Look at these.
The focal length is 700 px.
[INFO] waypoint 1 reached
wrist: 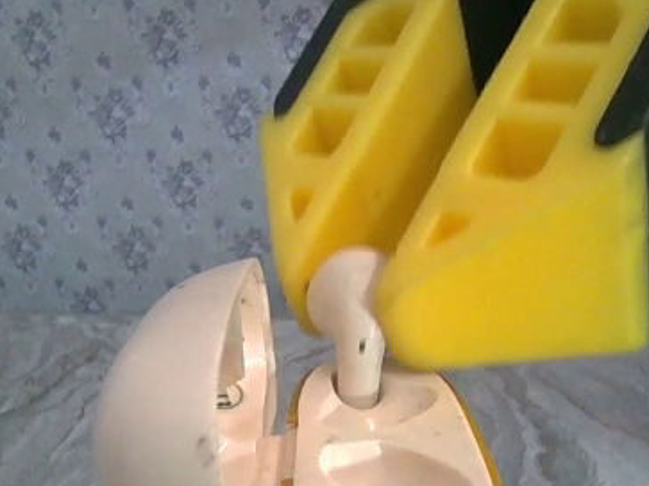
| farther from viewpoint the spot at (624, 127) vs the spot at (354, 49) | The spot at (354, 49). |
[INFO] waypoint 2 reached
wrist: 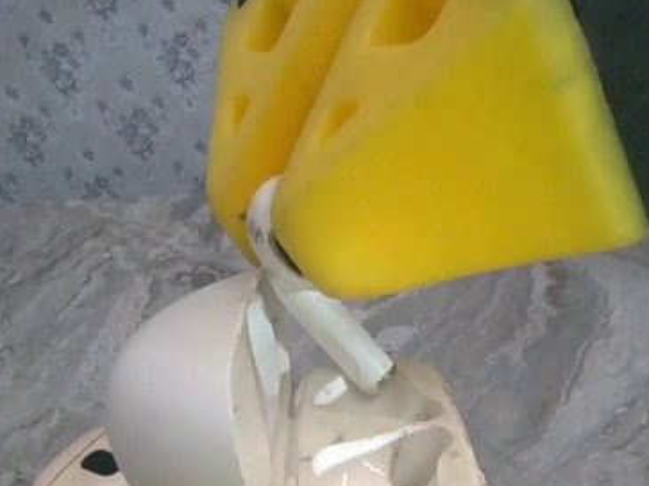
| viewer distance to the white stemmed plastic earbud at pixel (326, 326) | 72 millimetres. |
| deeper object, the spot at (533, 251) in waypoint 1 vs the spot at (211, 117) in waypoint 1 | The spot at (211, 117) in waypoint 1. |
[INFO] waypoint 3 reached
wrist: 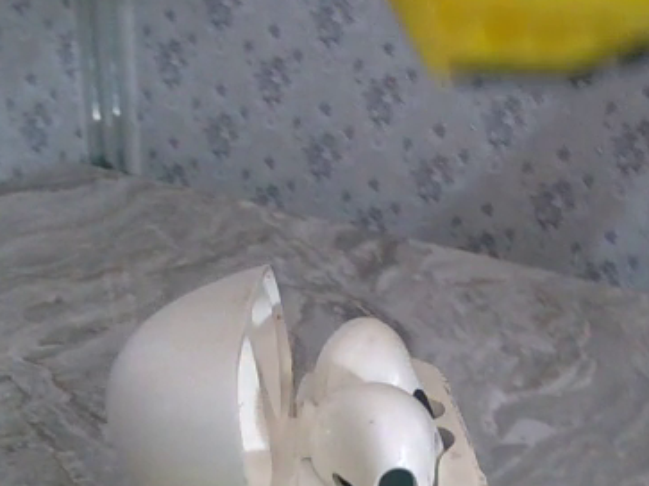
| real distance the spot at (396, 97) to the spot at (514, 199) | 143 millimetres. |
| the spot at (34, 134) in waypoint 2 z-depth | 711 millimetres. |
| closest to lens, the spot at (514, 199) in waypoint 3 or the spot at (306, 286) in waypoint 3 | The spot at (306, 286) in waypoint 3. |
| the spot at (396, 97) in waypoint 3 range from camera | 655 millimetres. |
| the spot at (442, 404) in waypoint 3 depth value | 73 millimetres. |
